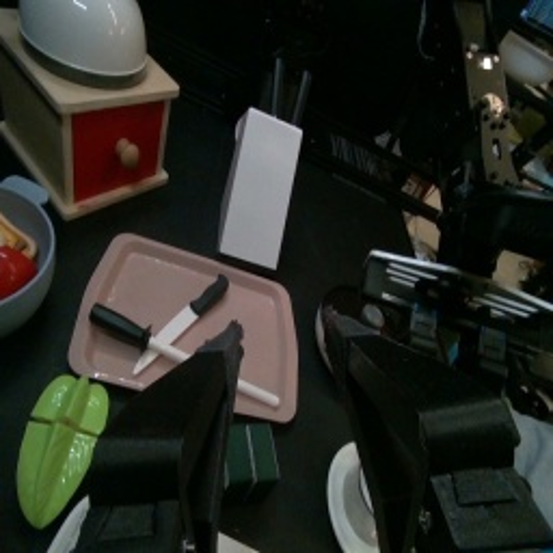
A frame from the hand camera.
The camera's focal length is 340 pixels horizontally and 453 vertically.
Point (394, 528) vs point (178, 474): how much deeper into the scene is the first? Roughly is fine. Write numbers in words.
three centimetres
quick q: point (122, 467) under 3 centimetres from the cam? Return a boolean.
false
does point (484, 411) sit further than 12 centimetres away from the lens
Return a boolean.
false
Tell me how far into the scene point (147, 469) sits, measured from the camera. Roughly is fine. Write numbers in words.
seven centimetres
Tell me the distance from the viewpoint to point (104, 454). Roughly is fine. Write numbers in words.
seven centimetres
dist point (484, 411) to point (122, 467)? Roughly is fine. Write numbers in words.
eight centimetres
Tell me the distance between point (394, 528) and point (178, 474). Roughly is fine. Write numbers in words.
seven centimetres
